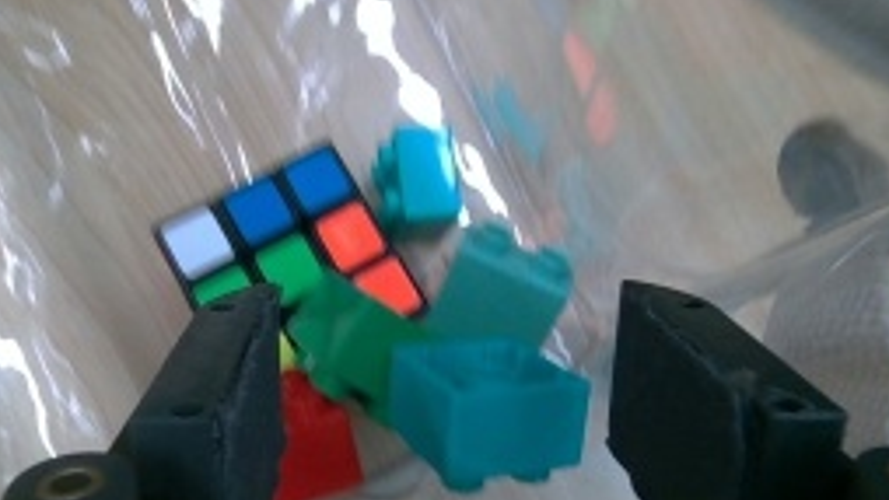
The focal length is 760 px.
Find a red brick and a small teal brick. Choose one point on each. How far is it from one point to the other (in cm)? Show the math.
Red brick: pixel (320, 445), depth ~ 17.0 cm
Small teal brick: pixel (425, 180), depth ~ 24.0 cm
Gap in the image plane ~ 7.4 cm
Depth gap = 24.0 - 17.0 = 7.0 cm
Distance = sqrt(gap in the image plane**2 + depth gap**2) = sqrt(7.4**2 + 7.0**2) = 10.2 cm
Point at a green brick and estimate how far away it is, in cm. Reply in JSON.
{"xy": [351, 340], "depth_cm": 17.4}
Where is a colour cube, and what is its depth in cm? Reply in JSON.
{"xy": [281, 236], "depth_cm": 20.5}
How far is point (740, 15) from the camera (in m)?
0.313
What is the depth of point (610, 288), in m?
0.278
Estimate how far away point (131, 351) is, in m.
0.248
